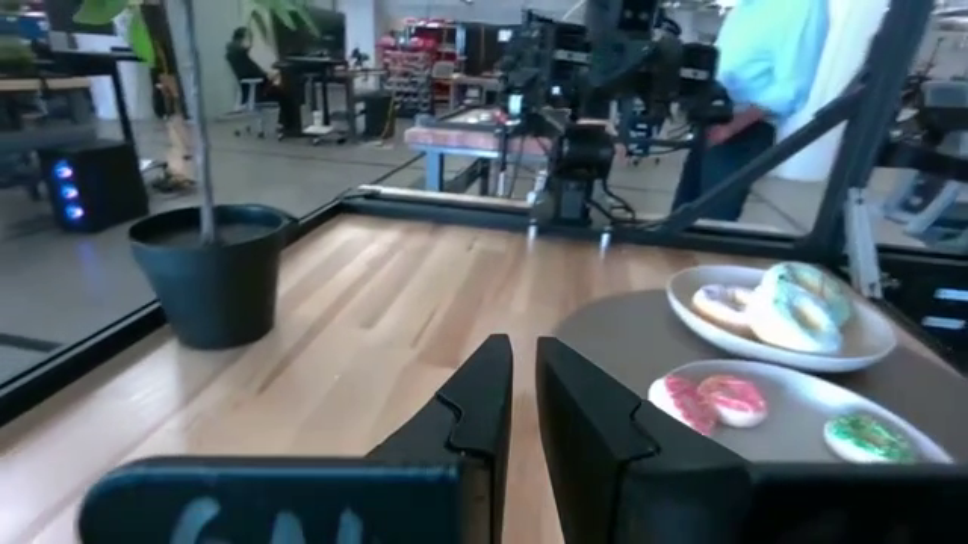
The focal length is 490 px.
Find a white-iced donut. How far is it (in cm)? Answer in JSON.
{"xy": [791, 322], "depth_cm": 42.6}
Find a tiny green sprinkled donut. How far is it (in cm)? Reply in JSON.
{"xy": [862, 438], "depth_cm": 33.5}
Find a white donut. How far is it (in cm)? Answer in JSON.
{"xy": [720, 301], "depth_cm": 49.6}
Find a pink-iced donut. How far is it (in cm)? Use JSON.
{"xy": [731, 393], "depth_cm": 37.5}
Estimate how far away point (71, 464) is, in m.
0.307
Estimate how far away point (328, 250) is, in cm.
67.3
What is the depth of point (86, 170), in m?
3.035
